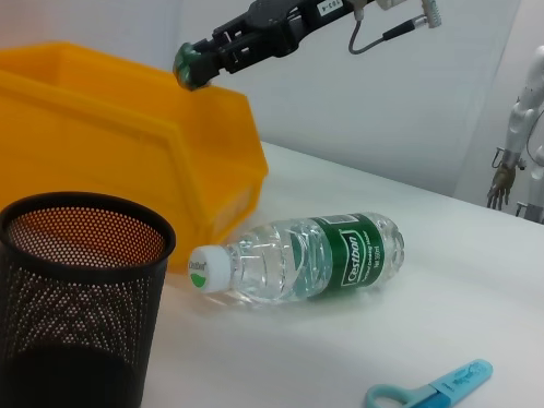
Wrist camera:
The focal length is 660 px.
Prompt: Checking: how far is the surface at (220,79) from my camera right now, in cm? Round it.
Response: I'd say 90 centimetres.

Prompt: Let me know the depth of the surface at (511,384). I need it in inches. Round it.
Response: I'd say 18 inches.

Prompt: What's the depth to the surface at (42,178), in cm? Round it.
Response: The depth is 50 centimetres.

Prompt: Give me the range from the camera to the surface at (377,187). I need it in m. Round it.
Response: Estimated at 0.80 metres.

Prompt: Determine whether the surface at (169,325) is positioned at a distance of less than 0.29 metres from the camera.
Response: Nope

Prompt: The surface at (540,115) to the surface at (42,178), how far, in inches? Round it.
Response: 81 inches

